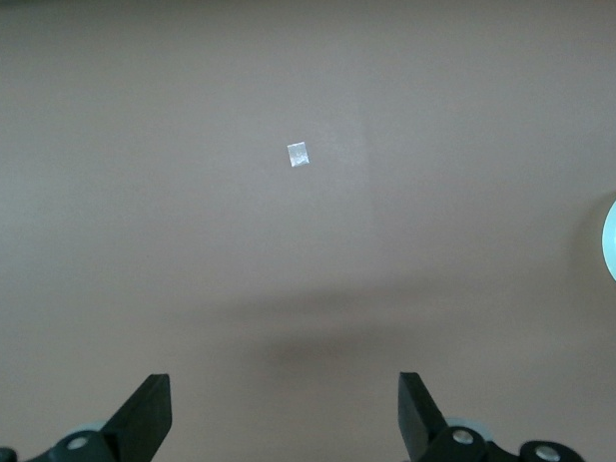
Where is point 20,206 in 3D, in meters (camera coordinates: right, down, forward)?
(-0.404, -0.035, 0.539)

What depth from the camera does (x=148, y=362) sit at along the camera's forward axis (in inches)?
21.36

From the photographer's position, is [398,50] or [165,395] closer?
[165,395]

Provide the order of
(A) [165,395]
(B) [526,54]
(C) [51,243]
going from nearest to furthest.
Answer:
(A) [165,395], (B) [526,54], (C) [51,243]

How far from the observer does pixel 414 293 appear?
0.526 m

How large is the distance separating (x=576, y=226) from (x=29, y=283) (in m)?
0.761

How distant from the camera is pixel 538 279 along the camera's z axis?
52.0 cm

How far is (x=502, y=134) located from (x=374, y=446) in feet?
1.519

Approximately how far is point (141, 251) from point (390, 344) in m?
0.369

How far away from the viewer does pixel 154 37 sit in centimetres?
52.3

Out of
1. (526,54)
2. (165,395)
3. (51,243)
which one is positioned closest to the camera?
(165,395)

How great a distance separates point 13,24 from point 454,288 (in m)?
0.701

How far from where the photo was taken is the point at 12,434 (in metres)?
0.554

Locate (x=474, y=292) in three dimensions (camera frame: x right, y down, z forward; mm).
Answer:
(227, 84, 523)

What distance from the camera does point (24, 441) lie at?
1.815 ft

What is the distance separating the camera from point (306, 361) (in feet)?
1.755

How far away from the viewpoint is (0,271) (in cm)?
54.5

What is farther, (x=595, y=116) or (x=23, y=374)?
(x=23, y=374)

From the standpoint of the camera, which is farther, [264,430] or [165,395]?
[264,430]

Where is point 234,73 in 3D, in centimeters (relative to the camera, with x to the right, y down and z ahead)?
(-9.9, -21.2, 52.1)

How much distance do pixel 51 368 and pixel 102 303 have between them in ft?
0.403

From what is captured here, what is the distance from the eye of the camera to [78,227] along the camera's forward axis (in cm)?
53.8

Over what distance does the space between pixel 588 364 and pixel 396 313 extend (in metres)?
0.272
